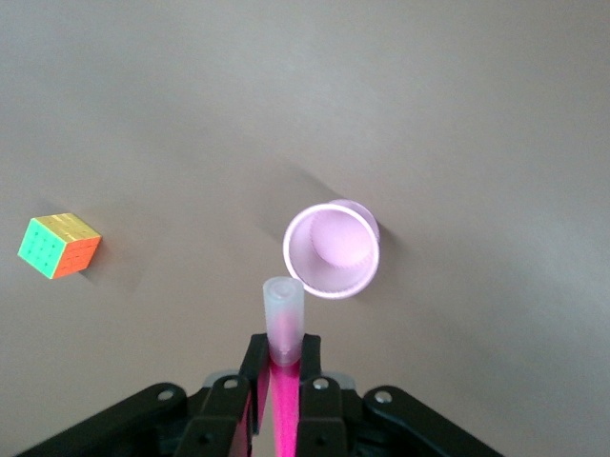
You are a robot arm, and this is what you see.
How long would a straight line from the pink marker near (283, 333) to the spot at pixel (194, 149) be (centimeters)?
Somewhere around 37.1 cm.
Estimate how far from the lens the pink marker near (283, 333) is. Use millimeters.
I'd estimate 145 mm.
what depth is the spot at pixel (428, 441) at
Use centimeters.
About 9.1 cm from the camera.
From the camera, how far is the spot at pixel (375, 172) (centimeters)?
It's 41.5 cm away.
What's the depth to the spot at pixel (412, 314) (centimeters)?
43.2 cm, roughly.
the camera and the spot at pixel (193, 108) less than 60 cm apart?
yes
